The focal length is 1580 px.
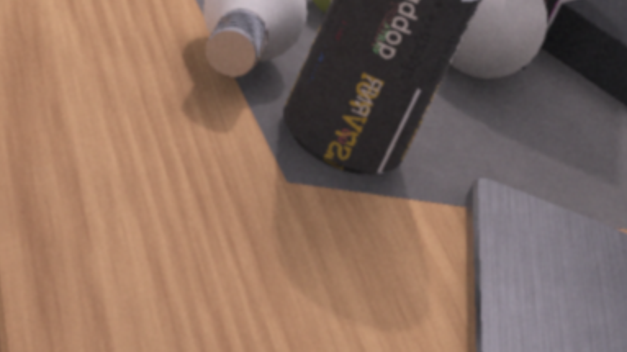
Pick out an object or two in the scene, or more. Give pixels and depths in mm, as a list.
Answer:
- jar (388, 36): 717 mm

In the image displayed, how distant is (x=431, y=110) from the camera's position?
0.852m

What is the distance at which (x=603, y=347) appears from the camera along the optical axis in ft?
2.266

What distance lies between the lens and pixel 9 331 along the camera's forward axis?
57.1 cm

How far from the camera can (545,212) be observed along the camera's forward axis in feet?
2.551
